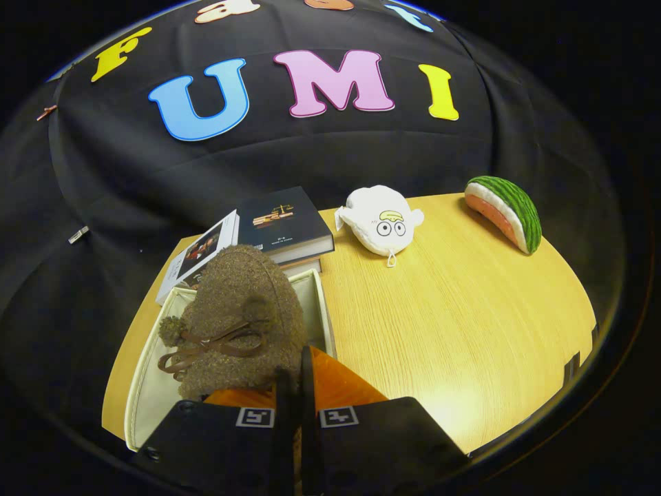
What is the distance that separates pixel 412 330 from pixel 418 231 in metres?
0.314

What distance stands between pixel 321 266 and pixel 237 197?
43.2 cm

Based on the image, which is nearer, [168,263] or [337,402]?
[337,402]

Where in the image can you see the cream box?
(143, 386)

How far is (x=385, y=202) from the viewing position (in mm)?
467

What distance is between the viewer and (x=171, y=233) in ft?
2.296

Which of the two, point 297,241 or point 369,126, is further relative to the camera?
point 369,126

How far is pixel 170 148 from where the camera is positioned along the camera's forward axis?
521mm

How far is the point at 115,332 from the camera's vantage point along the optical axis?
0.514 m

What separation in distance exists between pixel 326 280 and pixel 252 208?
0.840ft

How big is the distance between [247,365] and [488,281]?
0.481m

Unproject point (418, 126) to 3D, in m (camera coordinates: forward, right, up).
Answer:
(0.669, 0.340, 0.506)

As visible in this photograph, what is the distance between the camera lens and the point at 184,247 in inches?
25.58

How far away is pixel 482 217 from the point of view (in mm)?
563

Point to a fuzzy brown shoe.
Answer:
(244, 311)

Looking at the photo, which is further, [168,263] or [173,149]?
[168,263]

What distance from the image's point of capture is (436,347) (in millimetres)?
301

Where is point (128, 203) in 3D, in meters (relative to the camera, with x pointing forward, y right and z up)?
(0.565, -0.725, 0.203)

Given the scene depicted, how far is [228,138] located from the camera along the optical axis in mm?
569
